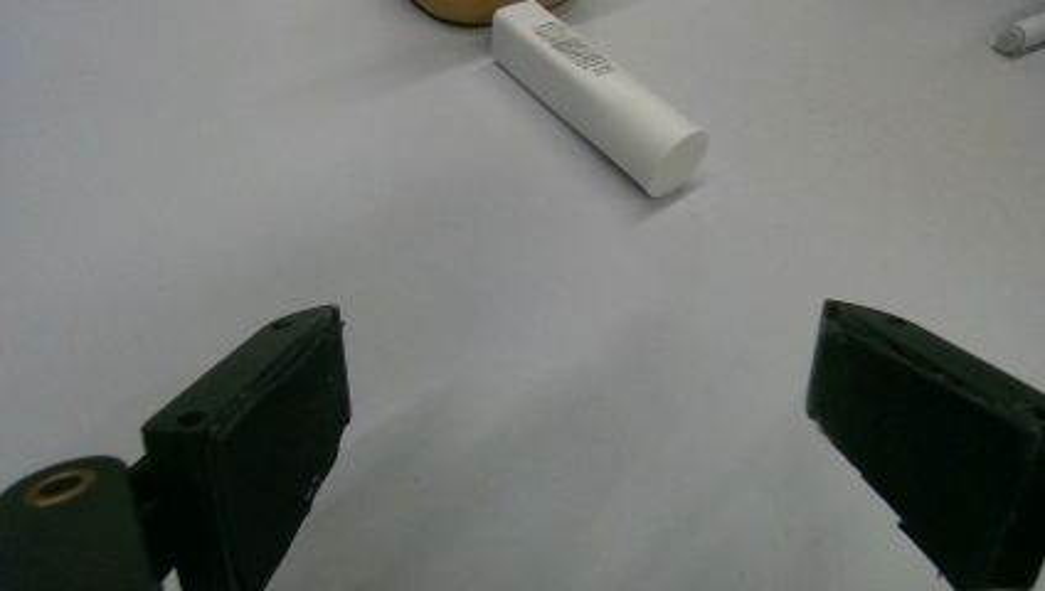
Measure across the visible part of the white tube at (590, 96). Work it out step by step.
Real size: about 2.2 cm
Opposite edges: (569, 121), (616, 67)
Size in the image = sqrt((616 - 569)^2 + (121 - 67)^2) = 72 px
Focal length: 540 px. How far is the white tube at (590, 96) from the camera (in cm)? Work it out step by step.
Depth = focal length * real size / size in the image = 540 * 2.2 / 72 = 16.5 cm
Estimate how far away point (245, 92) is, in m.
0.180
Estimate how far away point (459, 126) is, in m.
0.181
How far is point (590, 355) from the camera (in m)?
0.137
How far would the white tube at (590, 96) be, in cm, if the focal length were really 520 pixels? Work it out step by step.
Depth = focal length * real size / size in the image = 520 * 2.2 / 72 = 15.9 cm
